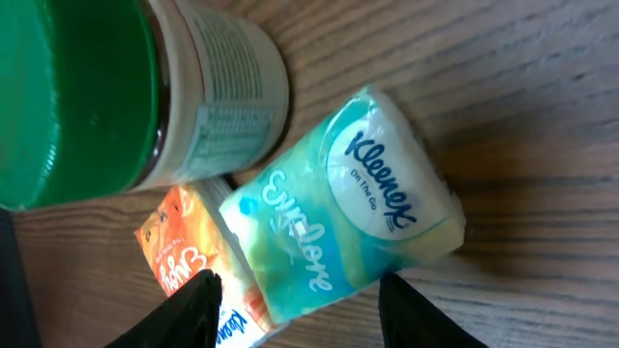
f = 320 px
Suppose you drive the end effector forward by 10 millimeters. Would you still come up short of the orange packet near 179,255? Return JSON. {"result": true}
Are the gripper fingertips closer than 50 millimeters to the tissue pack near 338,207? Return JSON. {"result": true}
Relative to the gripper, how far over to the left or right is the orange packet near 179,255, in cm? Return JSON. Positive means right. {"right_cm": -5}
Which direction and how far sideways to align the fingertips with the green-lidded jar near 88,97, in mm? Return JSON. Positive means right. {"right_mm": -44}
